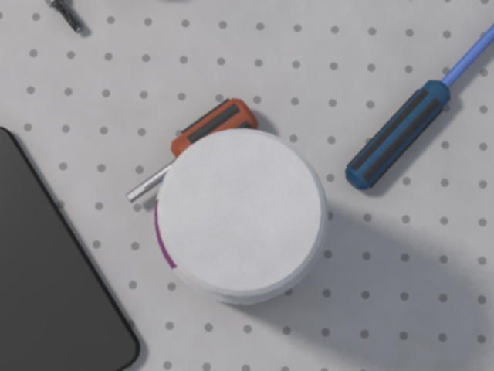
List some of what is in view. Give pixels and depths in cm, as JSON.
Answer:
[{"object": "jar", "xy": [241, 216], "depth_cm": 35.4}]

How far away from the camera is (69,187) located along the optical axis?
1.623 feet

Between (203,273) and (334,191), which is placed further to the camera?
(334,191)

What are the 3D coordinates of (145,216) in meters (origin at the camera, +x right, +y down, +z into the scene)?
(-0.054, 0.017, 0.493)

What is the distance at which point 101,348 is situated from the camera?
47.6 centimetres

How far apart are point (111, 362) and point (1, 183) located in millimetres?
110

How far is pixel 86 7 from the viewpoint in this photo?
50.8cm

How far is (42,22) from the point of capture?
0.506m

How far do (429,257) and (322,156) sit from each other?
0.255 ft

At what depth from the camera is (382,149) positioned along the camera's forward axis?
0.482 meters

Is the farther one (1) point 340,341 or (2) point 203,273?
(1) point 340,341

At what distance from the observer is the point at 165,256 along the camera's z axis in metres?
0.372

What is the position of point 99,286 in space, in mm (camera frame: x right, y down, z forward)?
(-76, 52, 480)

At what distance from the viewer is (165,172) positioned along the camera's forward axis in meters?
0.481

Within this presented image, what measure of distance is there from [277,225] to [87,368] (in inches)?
6.72

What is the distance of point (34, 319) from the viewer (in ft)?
1.566

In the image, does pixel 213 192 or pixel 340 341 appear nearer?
pixel 213 192
